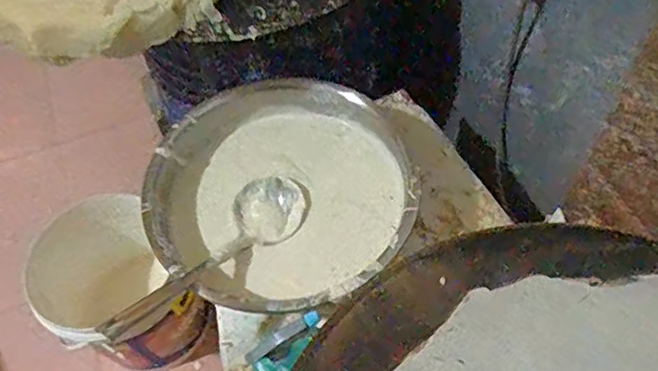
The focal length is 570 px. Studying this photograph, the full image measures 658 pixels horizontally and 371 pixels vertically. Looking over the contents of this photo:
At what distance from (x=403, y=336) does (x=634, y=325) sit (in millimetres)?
205

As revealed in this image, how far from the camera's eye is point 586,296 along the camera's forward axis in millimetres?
508

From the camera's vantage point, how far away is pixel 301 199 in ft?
2.812

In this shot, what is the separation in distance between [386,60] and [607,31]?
361 mm

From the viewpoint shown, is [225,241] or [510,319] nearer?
[510,319]

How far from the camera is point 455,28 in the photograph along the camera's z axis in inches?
38.37

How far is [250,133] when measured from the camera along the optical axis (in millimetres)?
955

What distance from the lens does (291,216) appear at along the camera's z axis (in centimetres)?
85.6

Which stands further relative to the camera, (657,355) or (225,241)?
(225,241)

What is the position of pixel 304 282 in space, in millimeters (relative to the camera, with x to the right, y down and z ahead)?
(-35, 142, 830)

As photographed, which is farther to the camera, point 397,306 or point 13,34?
point 13,34

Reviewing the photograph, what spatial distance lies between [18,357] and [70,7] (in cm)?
97.2

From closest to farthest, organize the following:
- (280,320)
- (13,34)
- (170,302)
(280,320), (13,34), (170,302)

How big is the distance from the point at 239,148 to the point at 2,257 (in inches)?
34.31

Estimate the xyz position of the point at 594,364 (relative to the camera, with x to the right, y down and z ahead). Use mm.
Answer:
(230, 155, 475)

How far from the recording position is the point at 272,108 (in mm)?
963

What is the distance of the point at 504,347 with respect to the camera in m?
0.488

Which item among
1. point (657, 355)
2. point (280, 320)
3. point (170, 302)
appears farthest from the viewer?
point (170, 302)

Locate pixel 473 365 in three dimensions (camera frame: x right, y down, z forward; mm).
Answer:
(125, 155, 478)

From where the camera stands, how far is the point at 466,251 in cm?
54.2

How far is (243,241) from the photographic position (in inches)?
32.55

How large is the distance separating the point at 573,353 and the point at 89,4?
2.552 feet

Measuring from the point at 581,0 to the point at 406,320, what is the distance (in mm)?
608
